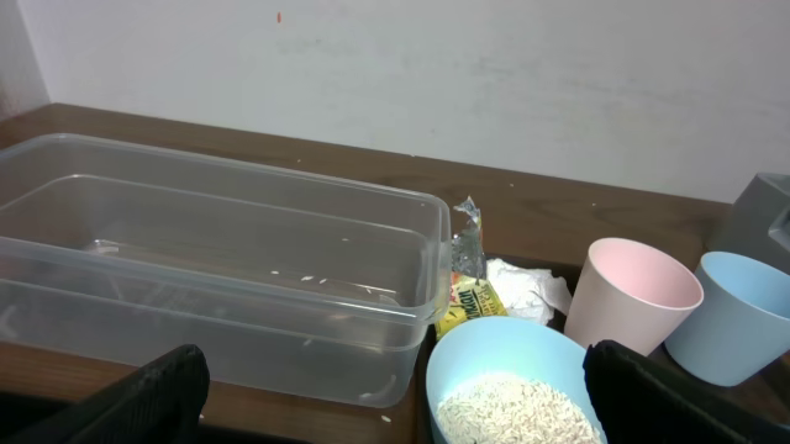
For alignment with the light-blue cup seen at (731, 338), the direction of travel is right.
Moving straight along its axis, the tool tip reaches the level of the light-blue cup seen at (731, 338) after 144 millimetres.
